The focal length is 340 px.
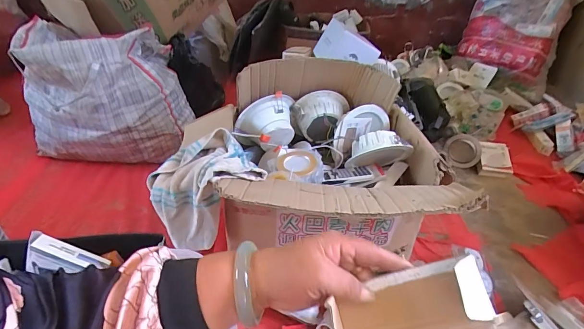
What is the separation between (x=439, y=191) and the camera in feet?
2.04

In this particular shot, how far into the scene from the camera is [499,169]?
1.24 meters

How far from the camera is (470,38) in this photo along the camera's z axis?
1.60 meters

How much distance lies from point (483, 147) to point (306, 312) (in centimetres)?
94.5

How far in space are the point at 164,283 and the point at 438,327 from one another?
0.810ft

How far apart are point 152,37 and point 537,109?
5.282 ft

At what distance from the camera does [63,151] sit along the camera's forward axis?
1228 millimetres

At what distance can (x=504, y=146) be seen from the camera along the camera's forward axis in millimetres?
1296

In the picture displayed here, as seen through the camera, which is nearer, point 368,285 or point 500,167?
point 368,285

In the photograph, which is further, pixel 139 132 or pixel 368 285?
pixel 139 132

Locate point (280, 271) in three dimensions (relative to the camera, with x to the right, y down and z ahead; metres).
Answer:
(-0.010, 0.091, 0.290)

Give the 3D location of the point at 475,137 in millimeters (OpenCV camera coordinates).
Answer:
(694, -103, 1288)

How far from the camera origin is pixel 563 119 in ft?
4.66

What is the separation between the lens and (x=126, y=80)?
42.69 inches

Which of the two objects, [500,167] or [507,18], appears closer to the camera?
[500,167]

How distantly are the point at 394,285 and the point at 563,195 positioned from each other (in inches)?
46.65

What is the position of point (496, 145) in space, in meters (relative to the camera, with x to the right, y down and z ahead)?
(0.783, -0.071, 1.302)

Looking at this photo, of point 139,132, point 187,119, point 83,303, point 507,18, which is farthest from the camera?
point 507,18

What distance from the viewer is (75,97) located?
1.07 meters

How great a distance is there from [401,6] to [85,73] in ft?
4.82

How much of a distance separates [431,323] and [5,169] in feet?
5.46

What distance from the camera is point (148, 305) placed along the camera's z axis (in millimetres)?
283

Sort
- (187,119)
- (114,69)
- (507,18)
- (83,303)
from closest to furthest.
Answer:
1. (83,303)
2. (114,69)
3. (187,119)
4. (507,18)
